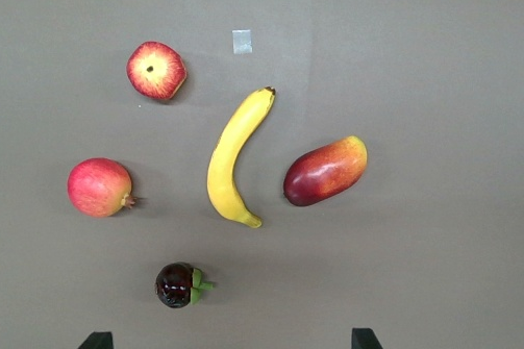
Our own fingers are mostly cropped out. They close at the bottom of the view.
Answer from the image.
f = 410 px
- up/down move to align with the fruit group seen at (98, 181) (tool frame): up: 3.9 centimetres
- the apple seen at (156, 68) distance from fingertips: 38.9 centimetres
- left or right from the jaws to the yellow banana seen at (226, 198): left
- sideways move to the fruit group seen at (98, 181): left: 19.1 centimetres
- the yellow banana seen at (226, 198) range from camera: 53.7 centimetres
- tool tip to the fruit group seen at (98, 181) along axis: 33.8 centimetres
